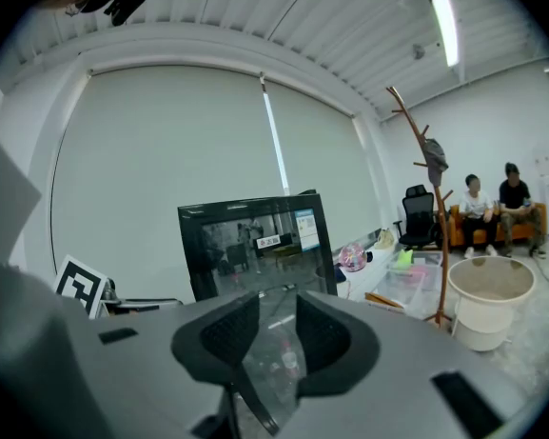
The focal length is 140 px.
Between the spot at (x=307, y=102) and the door near (x=262, y=244), the greater distance from the camera belongs to the spot at (x=307, y=102).
Relative to the camera, the spot at (x=264, y=229) sits at a depth of 332 millimetres.
The actual distance between the door near (x=262, y=244) and the spot at (x=351, y=255) is close to 1223 millimetres.
